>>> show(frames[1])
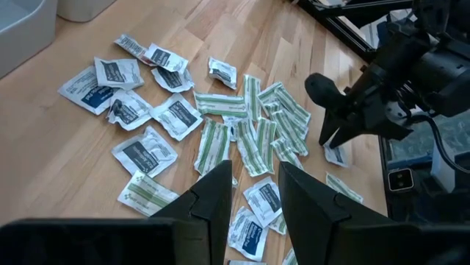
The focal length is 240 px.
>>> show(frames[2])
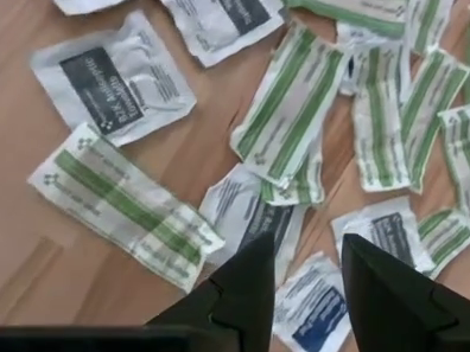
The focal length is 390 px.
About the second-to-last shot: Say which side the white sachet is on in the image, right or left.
left

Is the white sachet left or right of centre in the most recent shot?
right

